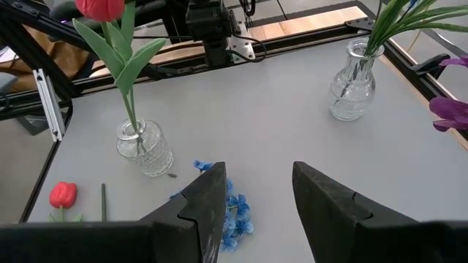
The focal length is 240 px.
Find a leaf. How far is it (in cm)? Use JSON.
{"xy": [142, 57], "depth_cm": 21.8}
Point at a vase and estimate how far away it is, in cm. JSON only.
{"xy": [353, 83], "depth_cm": 37.6}
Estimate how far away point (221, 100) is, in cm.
50.0
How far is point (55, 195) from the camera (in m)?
0.379
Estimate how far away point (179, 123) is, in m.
0.477
